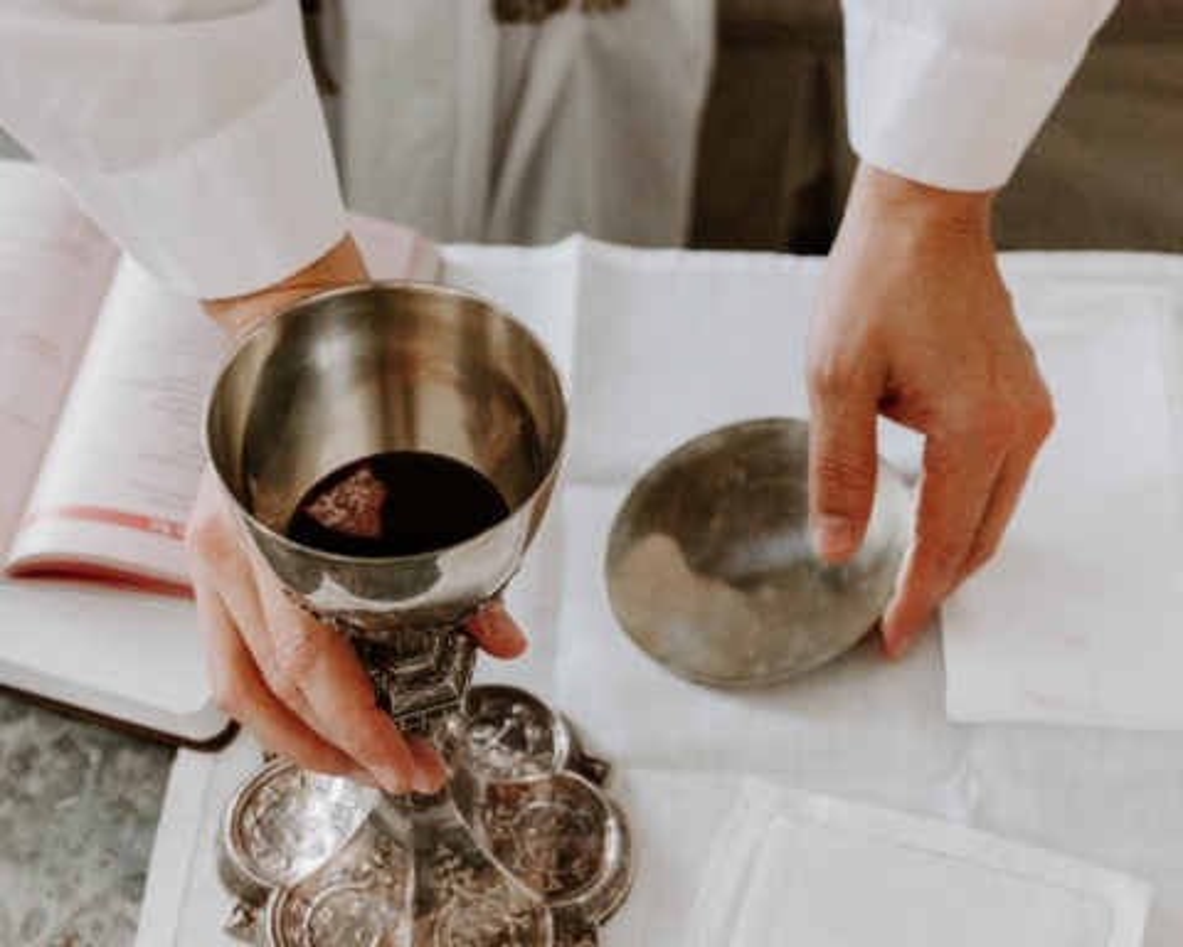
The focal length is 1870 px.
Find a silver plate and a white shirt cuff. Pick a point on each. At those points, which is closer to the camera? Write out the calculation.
Silver plate: at (745, 561), depth ≈ 78.9 cm
White shirt cuff: at (230, 200), depth ≈ 70.6 cm
Comparison: 70.6 < 78.9
Answer: white shirt cuff
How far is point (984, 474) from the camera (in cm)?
73.6
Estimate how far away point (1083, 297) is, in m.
0.884
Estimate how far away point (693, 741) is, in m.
0.757
